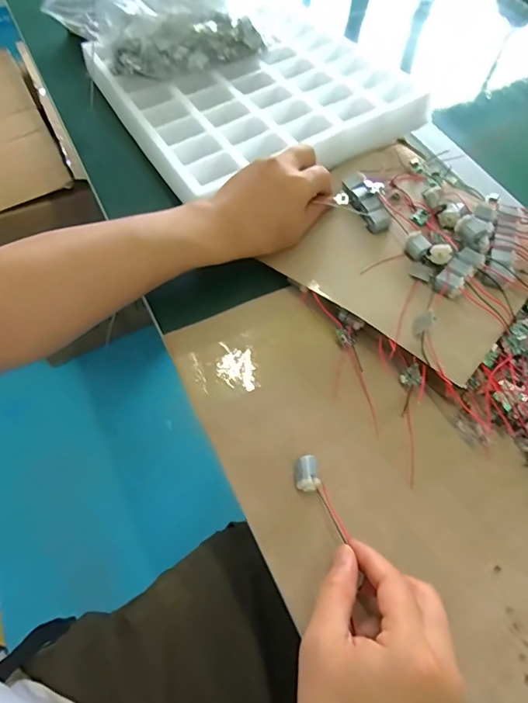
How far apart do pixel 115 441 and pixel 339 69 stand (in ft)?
3.118

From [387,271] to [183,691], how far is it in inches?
15.81

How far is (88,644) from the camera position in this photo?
402 millimetres

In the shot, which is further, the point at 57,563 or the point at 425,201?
the point at 57,563

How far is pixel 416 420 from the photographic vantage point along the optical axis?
0.379m

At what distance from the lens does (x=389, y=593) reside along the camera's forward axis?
0.875ft

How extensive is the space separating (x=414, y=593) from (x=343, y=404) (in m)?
0.151

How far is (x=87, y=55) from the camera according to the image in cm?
58.8

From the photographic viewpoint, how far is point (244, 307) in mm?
433

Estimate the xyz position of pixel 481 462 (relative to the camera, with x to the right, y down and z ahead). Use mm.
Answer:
(177, 90, 365)

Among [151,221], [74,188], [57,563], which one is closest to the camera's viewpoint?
[151,221]

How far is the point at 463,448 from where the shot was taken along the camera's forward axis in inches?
14.57

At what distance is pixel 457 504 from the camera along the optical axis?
1.141 ft

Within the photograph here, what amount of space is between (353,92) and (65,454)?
3.335 feet

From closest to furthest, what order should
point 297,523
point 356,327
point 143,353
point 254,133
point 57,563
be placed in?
point 297,523, point 356,327, point 254,133, point 57,563, point 143,353

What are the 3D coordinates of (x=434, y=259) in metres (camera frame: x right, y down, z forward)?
(0.156, -0.084, 0.411)

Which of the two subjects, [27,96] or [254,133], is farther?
[27,96]

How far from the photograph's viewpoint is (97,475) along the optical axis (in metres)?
1.108

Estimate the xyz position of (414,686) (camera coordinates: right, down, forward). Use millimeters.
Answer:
(75, 168, 224)

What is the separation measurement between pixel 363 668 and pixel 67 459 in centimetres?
104.2

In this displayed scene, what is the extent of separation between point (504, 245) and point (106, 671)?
1.711 ft

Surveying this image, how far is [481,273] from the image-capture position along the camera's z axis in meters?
0.419
